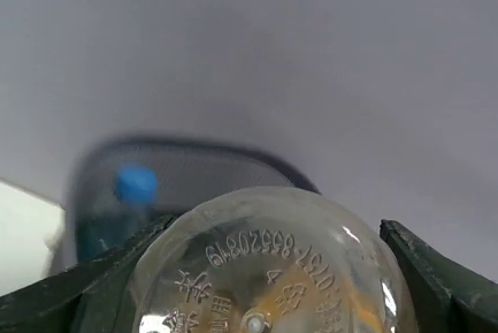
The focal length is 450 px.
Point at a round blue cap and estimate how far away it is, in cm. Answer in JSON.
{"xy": [137, 184], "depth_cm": 38.2}
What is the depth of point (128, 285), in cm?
9.8
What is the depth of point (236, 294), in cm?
9.7
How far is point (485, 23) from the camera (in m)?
0.420
